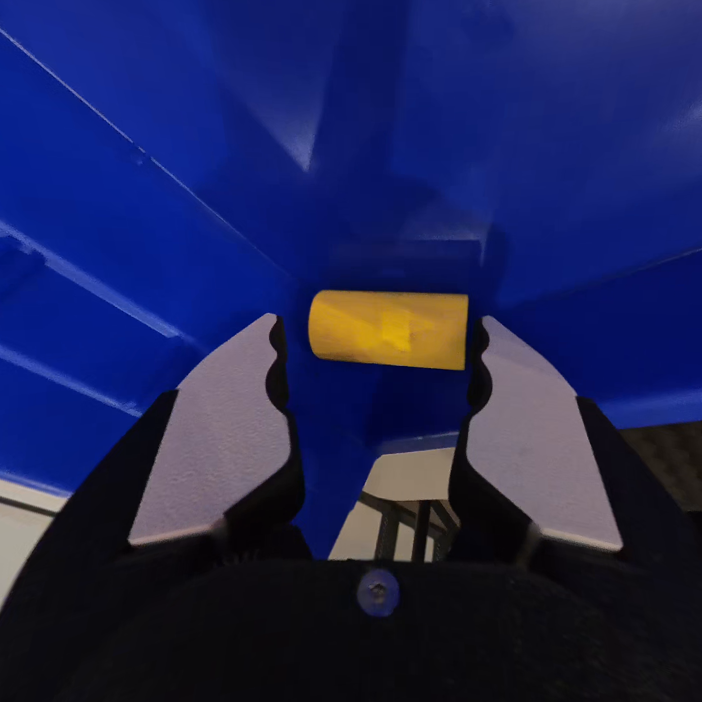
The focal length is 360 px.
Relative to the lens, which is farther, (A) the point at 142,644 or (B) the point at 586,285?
(B) the point at 586,285

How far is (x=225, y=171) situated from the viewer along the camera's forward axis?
0.13 m

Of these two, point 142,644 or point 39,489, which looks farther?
point 39,489

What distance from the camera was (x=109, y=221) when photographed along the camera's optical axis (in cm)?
11.7

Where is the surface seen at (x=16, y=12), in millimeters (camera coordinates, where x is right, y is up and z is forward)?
(-90, 92, 104)

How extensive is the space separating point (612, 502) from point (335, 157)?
0.12m

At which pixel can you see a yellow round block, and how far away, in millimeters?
(388, 330), 134 millimeters

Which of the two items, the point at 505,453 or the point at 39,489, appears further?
the point at 39,489

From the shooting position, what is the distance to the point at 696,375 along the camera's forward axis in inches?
3.56

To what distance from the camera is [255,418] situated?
0.276 ft

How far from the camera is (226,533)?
65 mm

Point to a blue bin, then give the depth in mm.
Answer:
(605, 141), 88 mm

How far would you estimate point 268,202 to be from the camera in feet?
0.44

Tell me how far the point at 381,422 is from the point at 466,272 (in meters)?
0.08

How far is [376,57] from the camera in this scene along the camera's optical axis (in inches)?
3.51

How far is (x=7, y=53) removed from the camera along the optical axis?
0.357ft

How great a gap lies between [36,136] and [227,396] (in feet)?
0.31

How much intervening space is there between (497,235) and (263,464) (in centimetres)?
10.2

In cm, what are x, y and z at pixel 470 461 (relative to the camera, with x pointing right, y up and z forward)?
(2.4, -2.2, 7.1)
